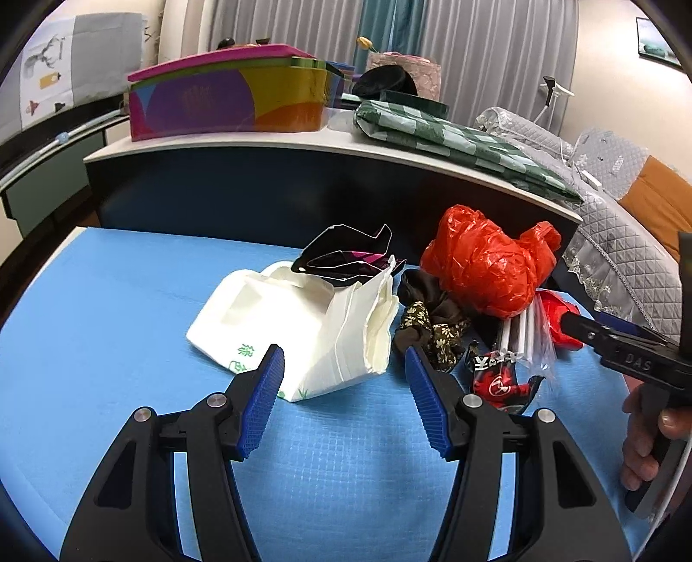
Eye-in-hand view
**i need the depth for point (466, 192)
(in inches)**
7.8 inches

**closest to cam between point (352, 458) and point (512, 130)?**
point (352, 458)

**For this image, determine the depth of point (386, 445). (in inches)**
5.1 inches

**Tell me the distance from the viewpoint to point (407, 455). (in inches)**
4.9 inches

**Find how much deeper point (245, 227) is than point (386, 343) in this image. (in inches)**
4.6 inches

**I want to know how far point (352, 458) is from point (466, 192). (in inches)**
8.3 inches

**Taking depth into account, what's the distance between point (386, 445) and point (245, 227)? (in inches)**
8.5 inches

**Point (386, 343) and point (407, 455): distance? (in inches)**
2.8 inches

